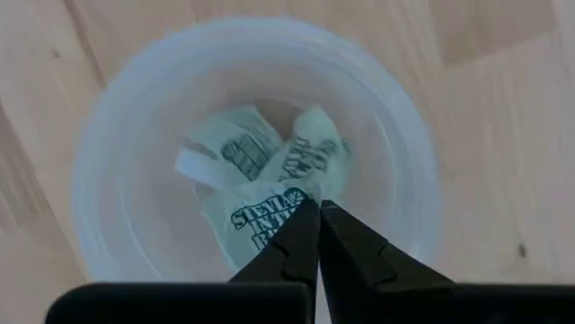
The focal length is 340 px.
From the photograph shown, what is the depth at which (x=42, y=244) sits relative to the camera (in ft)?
0.509

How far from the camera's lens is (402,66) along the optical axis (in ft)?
0.464

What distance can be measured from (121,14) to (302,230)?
0.392 feet

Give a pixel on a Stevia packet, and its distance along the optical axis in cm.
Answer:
(259,222), 13.3 cm

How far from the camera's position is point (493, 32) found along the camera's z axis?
13.9cm

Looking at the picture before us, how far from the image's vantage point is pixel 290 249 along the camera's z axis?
71mm

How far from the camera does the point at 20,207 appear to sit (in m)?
0.152

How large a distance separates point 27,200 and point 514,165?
0.219 metres

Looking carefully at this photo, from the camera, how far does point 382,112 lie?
14.3cm

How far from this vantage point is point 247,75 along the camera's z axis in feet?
0.462

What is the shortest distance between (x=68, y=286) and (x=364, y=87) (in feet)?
0.541

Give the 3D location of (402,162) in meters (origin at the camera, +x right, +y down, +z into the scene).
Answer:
(0.050, 0.000, 0.147)

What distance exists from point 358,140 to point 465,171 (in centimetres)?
5.0

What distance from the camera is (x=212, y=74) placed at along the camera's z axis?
0.461 ft

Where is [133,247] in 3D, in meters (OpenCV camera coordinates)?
(-0.071, 0.039, 0.155)
